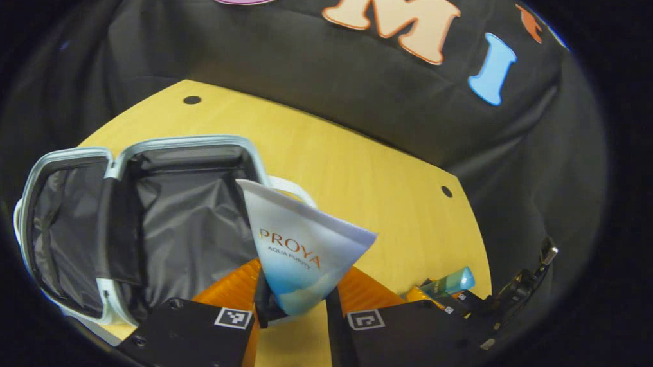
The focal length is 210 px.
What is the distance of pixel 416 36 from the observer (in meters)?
0.357

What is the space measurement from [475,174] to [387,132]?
17.99 inches

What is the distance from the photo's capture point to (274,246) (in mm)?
84

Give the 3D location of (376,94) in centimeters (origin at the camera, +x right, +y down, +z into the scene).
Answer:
(14.6, -27.7, 51.5)

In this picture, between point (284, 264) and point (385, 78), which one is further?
point (385, 78)

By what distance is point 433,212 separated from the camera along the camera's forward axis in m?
0.505

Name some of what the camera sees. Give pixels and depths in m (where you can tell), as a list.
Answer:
- tube (302, 254): 0.080 m
- open suitcase (83, 222)

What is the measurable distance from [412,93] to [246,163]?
0.486 m

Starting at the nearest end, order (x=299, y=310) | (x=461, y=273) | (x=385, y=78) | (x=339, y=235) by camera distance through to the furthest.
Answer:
1. (x=339, y=235)
2. (x=299, y=310)
3. (x=461, y=273)
4. (x=385, y=78)

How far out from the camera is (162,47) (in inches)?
14.64

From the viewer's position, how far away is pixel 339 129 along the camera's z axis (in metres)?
0.612

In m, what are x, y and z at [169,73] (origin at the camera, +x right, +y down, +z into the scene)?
(-0.547, -0.446, 0.471)

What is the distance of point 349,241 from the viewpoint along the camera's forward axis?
0.074 metres

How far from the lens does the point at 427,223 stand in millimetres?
465

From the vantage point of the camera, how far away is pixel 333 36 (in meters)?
0.386

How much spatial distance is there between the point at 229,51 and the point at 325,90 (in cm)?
31.9

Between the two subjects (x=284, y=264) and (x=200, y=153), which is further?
(x=200, y=153)

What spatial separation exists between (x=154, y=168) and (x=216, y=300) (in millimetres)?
298
